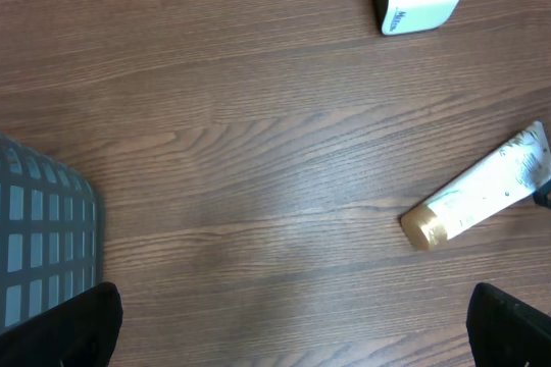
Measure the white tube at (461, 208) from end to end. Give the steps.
Actual size ≈ 20.9 cm
Endpoints: (412, 243), (548, 147)
Apparent size = √((548 − 412)² + (243 − 147)²) = 166 px
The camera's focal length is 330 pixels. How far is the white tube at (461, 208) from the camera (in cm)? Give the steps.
Distance = focal length × actual size / apparent size = 330 × 20.9 / 166 = 41.5 cm
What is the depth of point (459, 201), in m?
0.37
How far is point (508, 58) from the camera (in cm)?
43.4
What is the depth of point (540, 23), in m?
0.44
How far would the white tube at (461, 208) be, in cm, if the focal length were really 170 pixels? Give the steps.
Distance = focal length × actual size / apparent size = 170 × 20.9 / 166 = 21.4 cm
